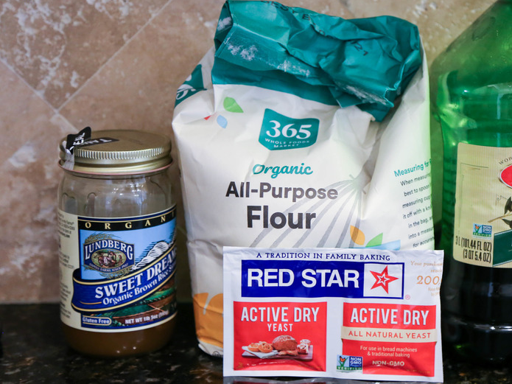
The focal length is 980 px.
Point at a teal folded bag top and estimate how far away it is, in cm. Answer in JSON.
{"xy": [316, 54], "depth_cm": 63.6}
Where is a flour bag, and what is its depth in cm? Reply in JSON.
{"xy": [302, 142], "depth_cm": 62.9}
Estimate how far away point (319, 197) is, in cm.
60.6
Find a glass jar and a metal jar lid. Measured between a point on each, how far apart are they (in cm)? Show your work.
Glass jar: at (118, 245), depth ~ 61.8 cm
Metal jar lid: at (119, 153), depth ~ 60.6 cm
Offset in the image plane ~ 5.7 cm
Depth offset = 61.8 - 60.6 = 1.2 cm
Total distance = sqrt(offset in the image plane**2 + depth offset**2) = sqrt(5.7**2 + 1.2**2) = 5.8 cm
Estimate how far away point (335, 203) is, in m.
0.605
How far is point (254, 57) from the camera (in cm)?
62.4
